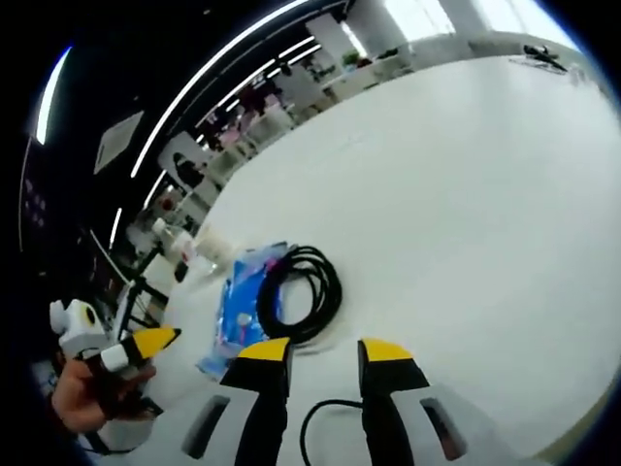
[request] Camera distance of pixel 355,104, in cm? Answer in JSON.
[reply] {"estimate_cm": 67.6}
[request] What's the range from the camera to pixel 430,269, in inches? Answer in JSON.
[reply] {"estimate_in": 6.5}
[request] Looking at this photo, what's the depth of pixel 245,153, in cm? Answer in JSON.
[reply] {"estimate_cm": 267.4}
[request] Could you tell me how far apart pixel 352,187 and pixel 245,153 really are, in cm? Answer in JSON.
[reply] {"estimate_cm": 288.3}
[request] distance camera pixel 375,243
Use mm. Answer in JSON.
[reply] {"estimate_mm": 222}
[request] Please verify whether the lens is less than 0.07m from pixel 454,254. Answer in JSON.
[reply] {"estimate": false}
